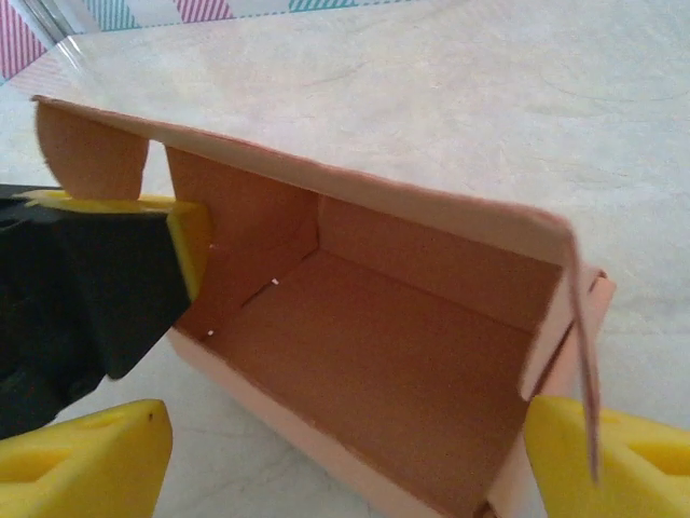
(1) Give the depth of the spot at pixel (512, 95) relative to the camera. Use inches. Roughly is fine. Return JSON.
Solution: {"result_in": 12}
(2) Distance from camera to the spot at pixel (518, 329) minus distance to the spot at pixel (30, 457): what is it (inches)? Roughly is fine. Return JSON.
Solution: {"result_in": 5}
(3) Find the distance between the spot at pixel (680, 395) and the camera. Use inches. Roughly is fine. Return JSON.
Solution: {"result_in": 6}
(4) how far away is the spot at pixel (236, 133) from the camera in this shot
Use inches. Roughly is fine. Return JSON.
Solution: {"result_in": 14}
(5) Say which is more distant from the camera: the spot at pixel (67, 230) or the spot at pixel (607, 485). Return JSON.
Solution: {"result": "spot at pixel (67, 230)"}
